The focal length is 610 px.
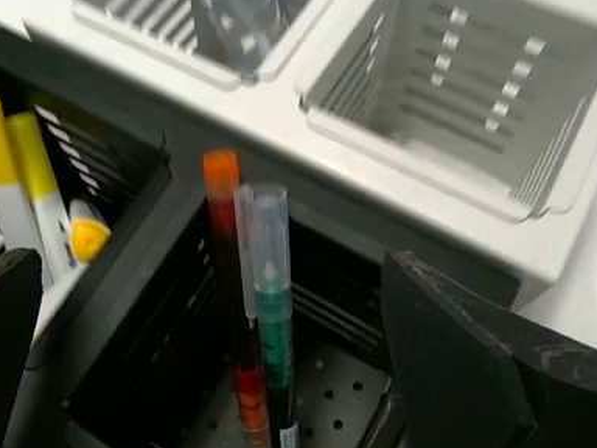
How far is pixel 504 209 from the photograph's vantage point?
0.572 feet

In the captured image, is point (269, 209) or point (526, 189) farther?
point (526, 189)

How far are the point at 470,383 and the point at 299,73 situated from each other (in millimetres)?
121

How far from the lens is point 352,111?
0.862 feet

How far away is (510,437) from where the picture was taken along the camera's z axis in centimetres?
8.5

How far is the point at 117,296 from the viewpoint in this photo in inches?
6.40

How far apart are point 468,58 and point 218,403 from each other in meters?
0.172

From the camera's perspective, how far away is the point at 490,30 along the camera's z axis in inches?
8.90

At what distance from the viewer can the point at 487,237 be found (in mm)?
172

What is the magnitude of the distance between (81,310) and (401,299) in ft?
0.278

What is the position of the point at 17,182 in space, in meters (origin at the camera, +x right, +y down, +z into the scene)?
(-0.099, -0.014, 0.206)

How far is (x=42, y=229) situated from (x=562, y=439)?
192 millimetres

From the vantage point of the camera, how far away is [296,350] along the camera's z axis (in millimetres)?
271

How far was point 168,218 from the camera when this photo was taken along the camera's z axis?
0.171m

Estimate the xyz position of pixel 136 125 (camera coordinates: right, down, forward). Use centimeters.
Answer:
(-5.1, -3.1, 18.5)

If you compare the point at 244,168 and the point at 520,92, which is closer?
the point at 244,168

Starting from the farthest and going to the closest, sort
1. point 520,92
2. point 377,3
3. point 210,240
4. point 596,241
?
point 596,241 → point 520,92 → point 377,3 → point 210,240

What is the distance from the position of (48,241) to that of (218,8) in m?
0.112

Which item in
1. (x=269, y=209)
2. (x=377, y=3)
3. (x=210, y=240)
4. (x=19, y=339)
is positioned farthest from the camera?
(x=377, y=3)

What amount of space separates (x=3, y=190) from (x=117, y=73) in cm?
5.9

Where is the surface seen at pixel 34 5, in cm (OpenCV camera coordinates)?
(-9.3, -7.7, 20.3)

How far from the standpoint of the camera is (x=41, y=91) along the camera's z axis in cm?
19.3
